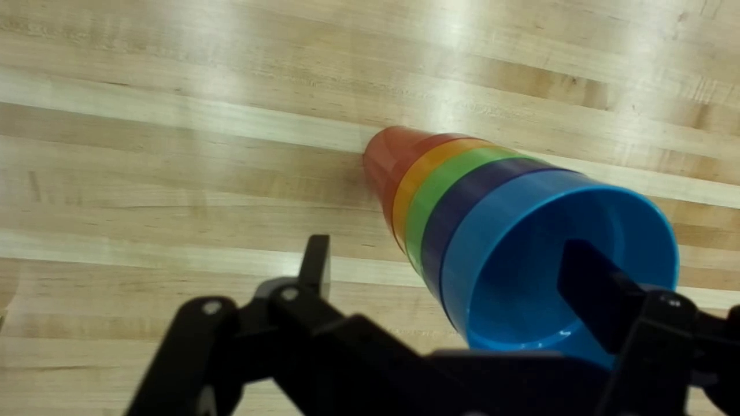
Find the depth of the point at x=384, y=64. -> Depth: 0.373 m.
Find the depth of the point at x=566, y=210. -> Depth: 0.212 m.
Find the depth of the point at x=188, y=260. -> Depth: 0.392 m.
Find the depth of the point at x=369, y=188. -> Depth: 0.404 m.
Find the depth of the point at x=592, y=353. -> Depth: 0.188 m.
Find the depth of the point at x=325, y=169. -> Depth: 0.391 m.
